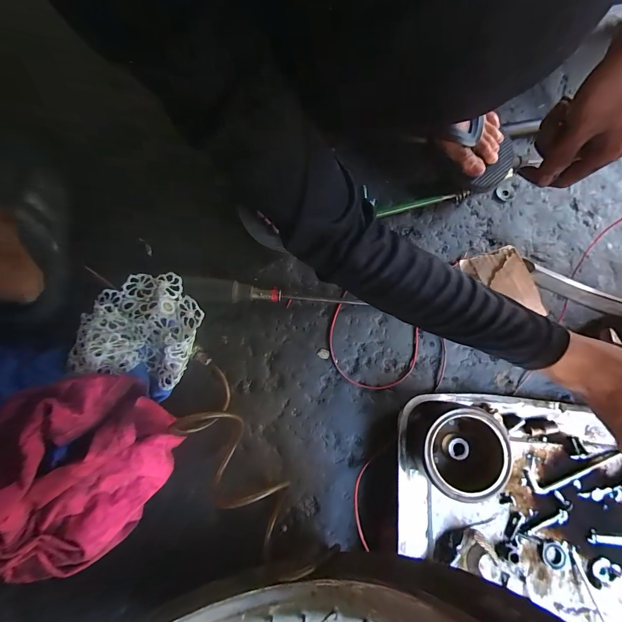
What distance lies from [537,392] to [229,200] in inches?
20.47

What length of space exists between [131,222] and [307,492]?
0.57 metres

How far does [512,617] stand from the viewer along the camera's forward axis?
225mm

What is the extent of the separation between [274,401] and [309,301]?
15.1 cm

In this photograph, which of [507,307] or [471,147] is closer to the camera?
[507,307]

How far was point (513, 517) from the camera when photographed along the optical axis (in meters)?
0.41

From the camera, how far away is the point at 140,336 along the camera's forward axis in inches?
17.12

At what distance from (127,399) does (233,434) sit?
0.14m

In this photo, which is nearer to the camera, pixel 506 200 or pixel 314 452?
pixel 314 452

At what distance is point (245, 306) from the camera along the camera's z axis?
47.2 cm

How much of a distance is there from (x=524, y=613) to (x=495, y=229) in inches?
17.97

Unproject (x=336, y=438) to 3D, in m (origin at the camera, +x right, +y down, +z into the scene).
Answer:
(0.035, 0.176, 0.439)

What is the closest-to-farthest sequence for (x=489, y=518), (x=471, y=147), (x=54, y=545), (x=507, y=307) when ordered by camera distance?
(x=507, y=307) → (x=54, y=545) → (x=489, y=518) → (x=471, y=147)

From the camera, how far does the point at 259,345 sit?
46.2cm

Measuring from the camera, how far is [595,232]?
0.49 meters

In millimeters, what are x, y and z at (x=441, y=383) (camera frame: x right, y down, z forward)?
(185, 102, 450)

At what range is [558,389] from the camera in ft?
1.48

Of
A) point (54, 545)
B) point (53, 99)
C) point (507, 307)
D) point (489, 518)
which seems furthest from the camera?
point (53, 99)

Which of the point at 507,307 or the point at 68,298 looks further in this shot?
the point at 68,298

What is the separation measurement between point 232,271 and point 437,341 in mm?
320

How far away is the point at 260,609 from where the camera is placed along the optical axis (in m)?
0.34

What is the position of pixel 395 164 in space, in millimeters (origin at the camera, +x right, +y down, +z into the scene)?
(136, -234, 508)

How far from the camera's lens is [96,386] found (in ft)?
1.23
